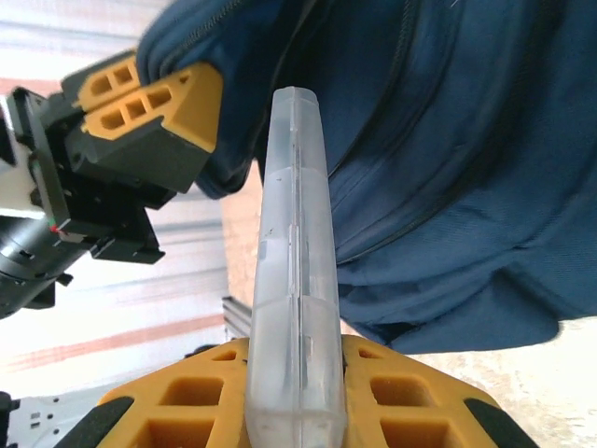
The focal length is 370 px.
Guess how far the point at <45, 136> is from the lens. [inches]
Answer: 6.1 inches
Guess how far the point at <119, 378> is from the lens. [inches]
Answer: 29.7 inches
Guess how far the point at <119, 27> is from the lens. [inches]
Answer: 29.5 inches
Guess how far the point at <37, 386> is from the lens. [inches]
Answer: 26.9 inches
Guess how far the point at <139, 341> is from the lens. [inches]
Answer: 30.4 inches
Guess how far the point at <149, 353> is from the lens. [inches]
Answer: 30.9 inches
